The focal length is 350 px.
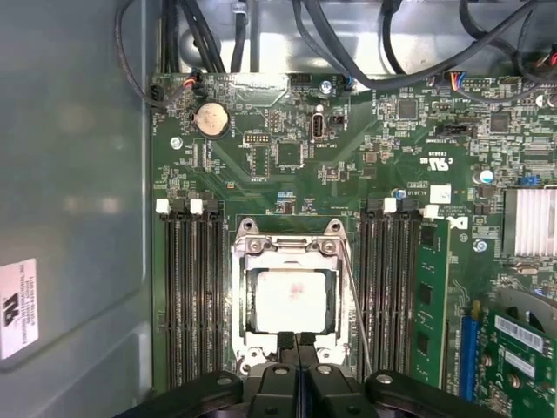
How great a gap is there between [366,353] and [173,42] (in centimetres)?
24.1

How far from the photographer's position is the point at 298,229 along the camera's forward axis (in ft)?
0.72

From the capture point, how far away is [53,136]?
0.13 meters

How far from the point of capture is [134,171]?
0.20 m

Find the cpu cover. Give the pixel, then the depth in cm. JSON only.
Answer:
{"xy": [294, 251], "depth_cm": 21.6}

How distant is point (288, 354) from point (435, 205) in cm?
12.3

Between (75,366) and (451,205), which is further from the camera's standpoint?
(451,205)

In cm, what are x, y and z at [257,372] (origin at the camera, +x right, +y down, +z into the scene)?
(-0.7, 5.4, 11.6)

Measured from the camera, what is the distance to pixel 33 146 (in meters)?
0.12

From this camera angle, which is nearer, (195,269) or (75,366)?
(75,366)

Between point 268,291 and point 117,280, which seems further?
point 268,291

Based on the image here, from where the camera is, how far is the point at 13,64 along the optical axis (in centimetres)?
11.0

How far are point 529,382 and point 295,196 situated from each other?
0.508ft

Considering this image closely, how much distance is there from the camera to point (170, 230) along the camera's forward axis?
22.0 centimetres

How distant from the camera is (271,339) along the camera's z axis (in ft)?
0.71

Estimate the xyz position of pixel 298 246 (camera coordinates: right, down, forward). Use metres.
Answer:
(0.013, 0.021, 0.216)

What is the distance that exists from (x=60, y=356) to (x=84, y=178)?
7.5 cm

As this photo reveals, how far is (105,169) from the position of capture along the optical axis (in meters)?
0.17
